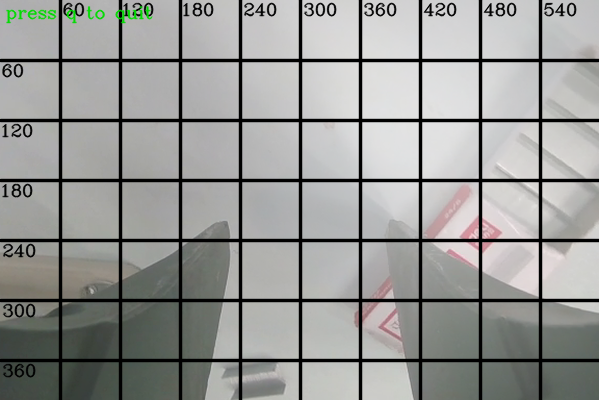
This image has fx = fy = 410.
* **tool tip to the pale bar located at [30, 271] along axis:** 0.2 in.
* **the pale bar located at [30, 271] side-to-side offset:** 5.0 in to the left.
